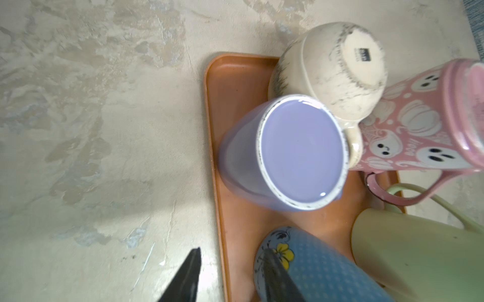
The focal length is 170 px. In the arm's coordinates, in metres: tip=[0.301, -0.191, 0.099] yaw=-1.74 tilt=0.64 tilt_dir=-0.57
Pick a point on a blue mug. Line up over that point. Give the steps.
Blue mug: pixel (326, 277)
Spot straight below the gripper: (207, 208)
Gap right in the picture ≈ 0.077 m
Gap up in the picture ≈ -0.037 m
Picture right, in the arm's axes = (cos(yaw), sin(yaw)) = (cos(-1.74), sin(-1.74)) = (-0.168, -0.986)
Picture up, in the arm's axes = (-sin(yaw), cos(yaw)) = (0.986, -0.168)
Move = gap right × picture right + gap up × picture up = 0.077 × (-0.168, -0.986) + (-0.037) × (0.986, -0.168) = (-0.049, -0.070) m
Target = tip + move = (0.301, -0.191) + (-0.049, -0.070) = (0.252, -0.261) m
Length of the move = √((-0.049)² + (-0.070)²) = 0.085 m
Lined up before moving (within 0.02 m)? 0.085 ≥ 0.02, so no
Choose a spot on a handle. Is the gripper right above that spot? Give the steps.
Handle: pixel (352, 132)
Spot straight below the gripper: (207, 208)
Gap right in the picture ≈ 0.125 m
Gap up in the picture ≈ 0.068 m
Picture right, in the arm's axes = (cos(yaw), sin(yaw)) = (cos(-1.74), sin(-1.74)) = (-0.168, -0.986)
Picture up, in the arm's axes = (-sin(yaw), cos(yaw)) = (0.986, -0.168)
Move = gap right × picture right + gap up × picture up = 0.125 × (-0.168, -0.986) + 0.068 × (0.986, -0.168) = (0.046, -0.135) m
Target = tip + move = (0.301, -0.191) + (0.046, -0.135) = (0.347, -0.326) m
Length of the move = √(0.046² + (-0.135)²) = 0.143 m
Lined up (within 0.02 m)? 0.143 ≥ 0.02, so no
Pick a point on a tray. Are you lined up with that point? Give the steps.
Tray: pixel (237, 73)
Spot straight below the gripper: (207, 208)
Gap right in the picture ≈ 0.035 m
Gap up in the picture ≈ 0.143 m
Picture right, in the arm's axes = (cos(yaw), sin(yaw)) = (cos(-1.74), sin(-1.74)) = (-0.168, -0.986)
Picture up, in the arm's axes = (-sin(yaw), cos(yaw)) = (0.986, -0.168)
Move = gap right × picture right + gap up × picture up = 0.035 × (-0.168, -0.986) + 0.143 × (0.986, -0.168) = (0.135, -0.059) m
Target = tip + move = (0.301, -0.191) + (0.135, -0.059) = (0.436, -0.250) m
Length of the move = √(0.135² + (-0.059)²) = 0.147 m
Lined up (within 0.02 m)? 0.147 ≥ 0.02, so no
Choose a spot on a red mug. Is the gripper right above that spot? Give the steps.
Red mug: pixel (422, 129)
Spot straight below the gripper: (207, 208)
Gap right in the picture ≈ 0.160 m
Gap up in the picture ≈ 0.066 m
Picture right, in the arm's axes = (cos(yaw), sin(yaw)) = (cos(-1.74), sin(-1.74)) = (-0.168, -0.986)
Picture up, in the arm's axes = (-sin(yaw), cos(yaw)) = (0.986, -0.168)
Move = gap right × picture right + gap up × picture up = 0.160 × (-0.168, -0.986) + 0.066 × (0.986, -0.168) = (0.038, -0.169) m
Target = tip + move = (0.301, -0.191) + (0.038, -0.169) = (0.339, -0.360) m
Length of the move = √(0.038² + (-0.169)²) = 0.173 m
Lined up (within 0.02 m)? 0.173 ≥ 0.02, so no
